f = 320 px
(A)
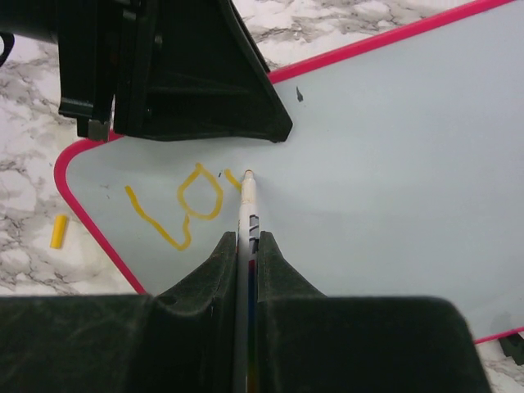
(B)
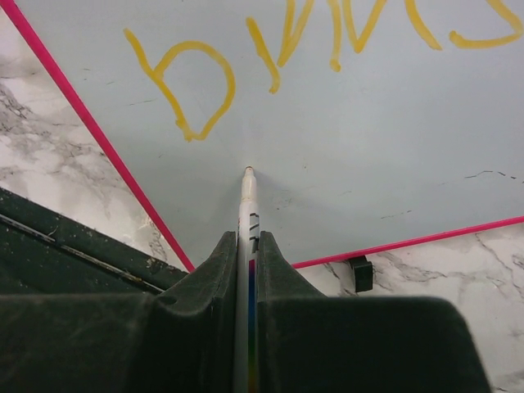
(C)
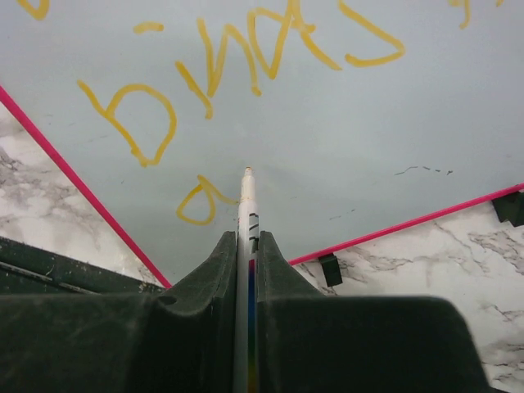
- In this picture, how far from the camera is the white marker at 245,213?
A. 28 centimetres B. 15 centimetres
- B
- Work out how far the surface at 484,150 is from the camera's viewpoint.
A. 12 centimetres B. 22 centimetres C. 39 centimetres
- B
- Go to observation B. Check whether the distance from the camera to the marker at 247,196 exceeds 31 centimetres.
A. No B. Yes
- A
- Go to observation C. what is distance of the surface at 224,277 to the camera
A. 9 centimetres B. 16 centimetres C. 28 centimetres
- A
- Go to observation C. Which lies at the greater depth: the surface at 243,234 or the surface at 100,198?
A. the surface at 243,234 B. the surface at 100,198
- B
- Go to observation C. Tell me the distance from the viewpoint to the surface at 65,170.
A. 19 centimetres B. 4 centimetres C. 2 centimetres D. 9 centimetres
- A
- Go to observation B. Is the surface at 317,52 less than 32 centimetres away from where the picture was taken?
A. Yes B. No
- A
